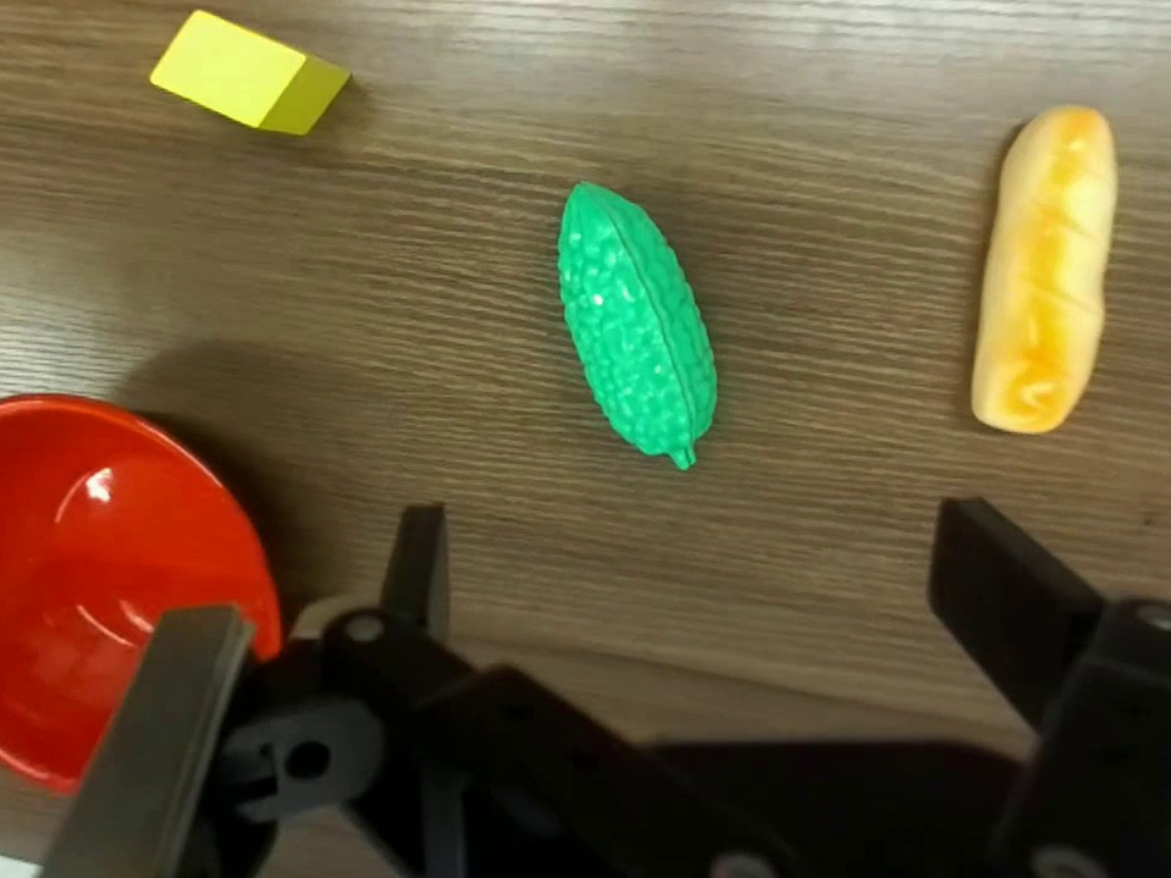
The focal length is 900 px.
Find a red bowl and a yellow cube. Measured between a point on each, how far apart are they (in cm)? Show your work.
Red bowl: at (76, 586), depth ≈ 37.4 cm
Yellow cube: at (248, 73), depth ≈ 29.9 cm
Difference in the image plane ≈ 20.7 cm
Depth difference = 37.4 − 29.9 = 7.5 cm
Straight-line distance = √(difference in the image plane² + depth difference²) = √(20.7² + 7.5²) = 22.0 cm
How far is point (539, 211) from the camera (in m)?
0.315
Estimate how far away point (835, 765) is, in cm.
9.2
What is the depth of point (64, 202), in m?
0.346
